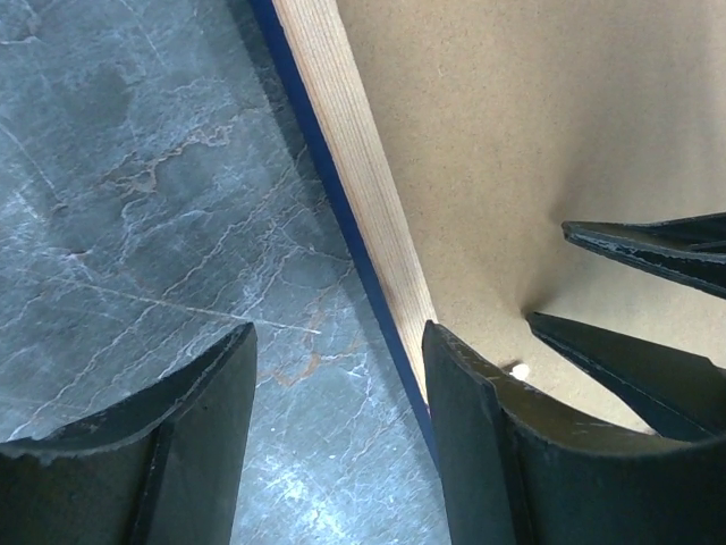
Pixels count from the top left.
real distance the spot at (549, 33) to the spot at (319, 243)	98 millimetres.
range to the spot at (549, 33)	156 millimetres.
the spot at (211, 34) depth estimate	124 millimetres.
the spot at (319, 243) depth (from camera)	159 millimetres.
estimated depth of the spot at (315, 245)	159 millimetres.
